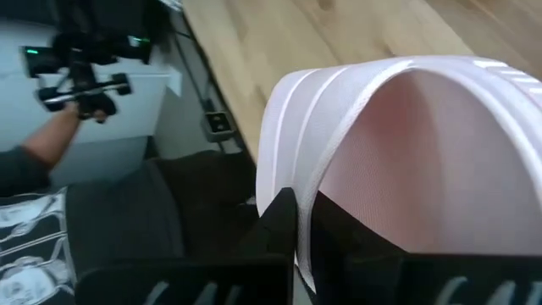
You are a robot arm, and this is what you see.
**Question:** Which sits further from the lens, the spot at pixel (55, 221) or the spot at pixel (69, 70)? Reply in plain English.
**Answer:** It would be the spot at pixel (69, 70).

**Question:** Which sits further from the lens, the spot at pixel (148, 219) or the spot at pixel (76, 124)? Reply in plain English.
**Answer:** It would be the spot at pixel (76, 124).

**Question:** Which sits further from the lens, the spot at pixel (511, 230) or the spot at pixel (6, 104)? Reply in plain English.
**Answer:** It would be the spot at pixel (6, 104).

